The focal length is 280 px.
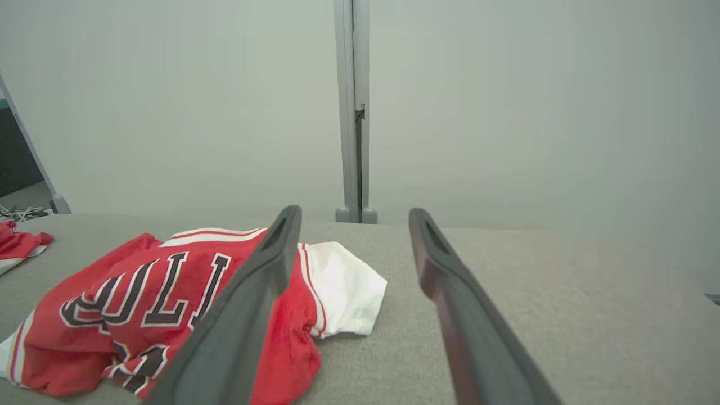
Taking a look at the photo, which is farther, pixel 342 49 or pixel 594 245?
pixel 342 49

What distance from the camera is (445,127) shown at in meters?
0.590

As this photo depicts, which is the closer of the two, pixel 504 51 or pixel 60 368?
pixel 60 368

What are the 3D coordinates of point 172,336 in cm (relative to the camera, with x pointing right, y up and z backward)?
(-13.4, -9.9, -19.4)

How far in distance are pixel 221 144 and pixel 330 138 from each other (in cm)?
28.2

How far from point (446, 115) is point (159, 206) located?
833 mm

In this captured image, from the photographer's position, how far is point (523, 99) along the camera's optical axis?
0.542 metres

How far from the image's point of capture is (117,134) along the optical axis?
72.1 cm

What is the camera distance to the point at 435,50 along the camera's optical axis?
530 mm

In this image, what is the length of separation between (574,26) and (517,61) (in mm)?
108

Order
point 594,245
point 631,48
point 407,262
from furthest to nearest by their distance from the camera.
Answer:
point 631,48 → point 594,245 → point 407,262

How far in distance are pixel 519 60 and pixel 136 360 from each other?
682 millimetres

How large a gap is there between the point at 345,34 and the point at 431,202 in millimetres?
416

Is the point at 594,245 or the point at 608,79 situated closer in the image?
the point at 594,245

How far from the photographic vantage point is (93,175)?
2.605 feet

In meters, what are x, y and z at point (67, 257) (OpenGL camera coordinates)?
(-0.382, -0.077, -0.344)

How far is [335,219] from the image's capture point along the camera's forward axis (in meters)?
0.732

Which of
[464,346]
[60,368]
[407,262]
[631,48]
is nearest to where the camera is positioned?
[464,346]

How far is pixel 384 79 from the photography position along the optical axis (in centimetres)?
56.8

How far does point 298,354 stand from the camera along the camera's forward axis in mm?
187

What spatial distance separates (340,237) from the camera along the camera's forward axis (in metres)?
0.379

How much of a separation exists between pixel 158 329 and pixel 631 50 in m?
0.795

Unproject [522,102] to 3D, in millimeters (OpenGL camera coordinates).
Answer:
(332, 196, -544)
